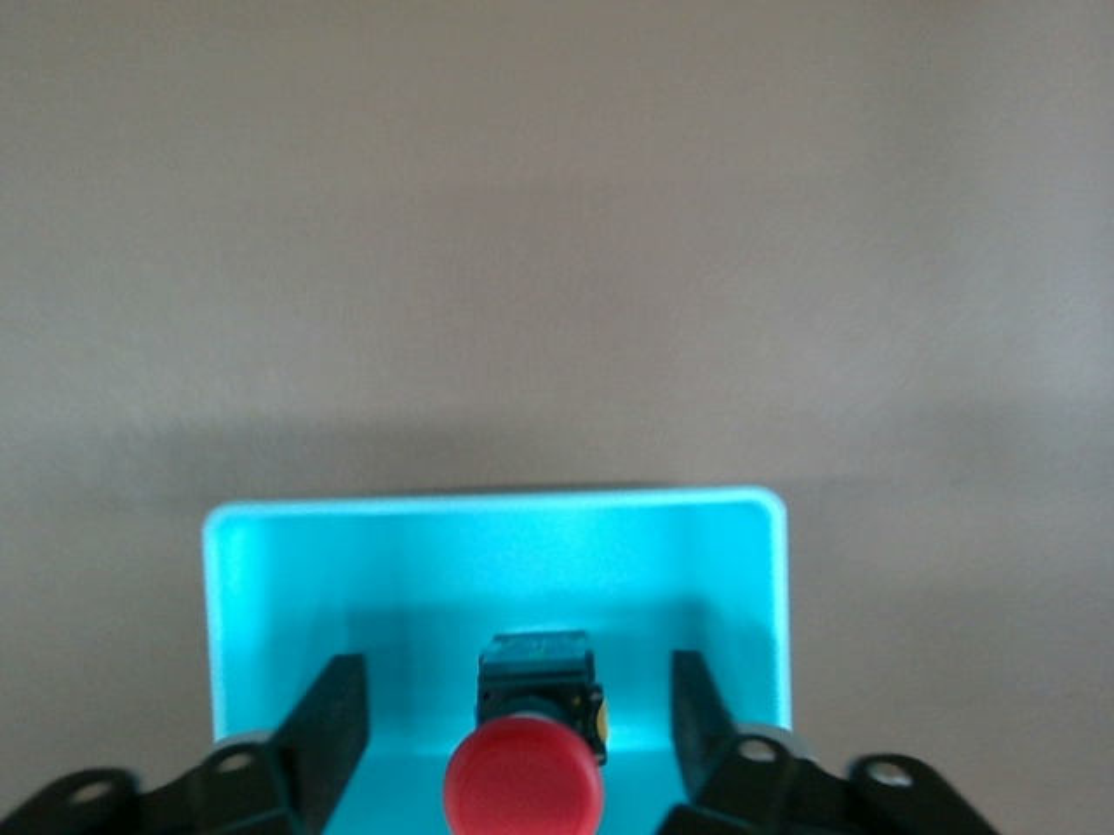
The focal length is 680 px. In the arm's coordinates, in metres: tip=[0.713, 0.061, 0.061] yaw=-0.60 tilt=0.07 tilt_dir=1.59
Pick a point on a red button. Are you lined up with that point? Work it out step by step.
Red button: at (524, 780)
Going straight down, the gripper lands at: (541, 599)
Error right in the image ≈ 0.001 m
Error up in the image ≈ -0.017 m
Image right, in the arm's axes = (cos(yaw), sin(yaw)) = (cos(-0.60), sin(-0.60)) = (0.825, -0.565)
Image up, in the arm's axes = (-sin(yaw), cos(yaw)) = (0.565, 0.825)
Move = error right × image right + error up × image up = 0.001 × (0.825, -0.565) + (-0.017) × (0.565, 0.825) = (-0.009, -0.015) m
New position = tip + move = (0.713, 0.061) + (-0.009, -0.015) = (0.704, 0.046) m
Length of the move = √((-0.009)² + (-0.015)²) = 0.017 m
Lined up (within 0.02 m)? 0.017 < 0.02, so yes
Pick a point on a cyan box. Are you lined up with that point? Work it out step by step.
Cyan box: at (496, 574)
Going straight down, the gripper lands at: (541, 599)
Error right in the image ≈ -0.016 m
Error up in the image ≈ 0.009 m
Image right, in the arm's axes = (cos(yaw), sin(yaw)) = (cos(-0.60), sin(-0.60)) = (0.825, -0.565)
Image up, in the arm's axes = (-sin(yaw), cos(yaw)) = (0.565, 0.825)
Move = error right × image right + error up × image up = -0.016 × (0.825, -0.565) + 0.009 × (0.565, 0.825) = (-0.008, 0.016) m
New position = tip + move = (0.713, 0.061) + (-0.008, 0.016) = (0.705, 0.077) m
Length of the move = √((-0.008)² + 0.016²) = 0.018 m
Lined up (within 0.02 m)? 0.018 < 0.02, so yes
